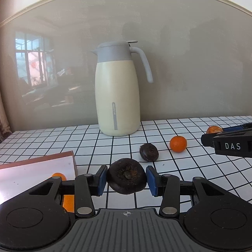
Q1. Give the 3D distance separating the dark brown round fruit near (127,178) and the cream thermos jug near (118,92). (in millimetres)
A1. About 282 mm.

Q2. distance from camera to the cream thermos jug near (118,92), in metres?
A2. It's about 0.376 m away.

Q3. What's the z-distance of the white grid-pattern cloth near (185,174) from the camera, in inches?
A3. Roughly 10.1 in.

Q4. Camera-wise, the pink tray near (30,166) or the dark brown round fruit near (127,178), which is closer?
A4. That's the dark brown round fruit.

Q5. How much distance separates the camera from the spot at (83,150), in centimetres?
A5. 36.3 cm or so.

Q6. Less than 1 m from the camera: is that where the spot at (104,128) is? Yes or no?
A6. yes

